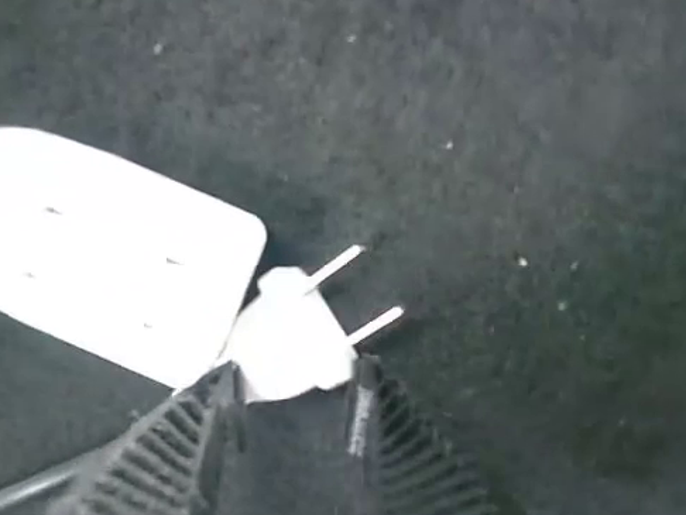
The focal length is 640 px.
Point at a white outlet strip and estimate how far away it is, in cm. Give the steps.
Position in the image: (99, 261)
Edges: (45, 332), (120, 159)
Span in the image = sqrt((120 - 45)^2 + (332 - 159)^2) = 189 px
Actual span: about 3.4 cm
Distance from the camera = focal length * actual span / span in the image = 640 * 3.4 / 189 = 11.5 cm
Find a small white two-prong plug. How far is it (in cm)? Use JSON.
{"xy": [291, 340], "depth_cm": 11.7}
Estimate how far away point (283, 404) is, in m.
0.129
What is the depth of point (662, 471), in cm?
12.8
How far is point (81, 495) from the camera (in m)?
0.093
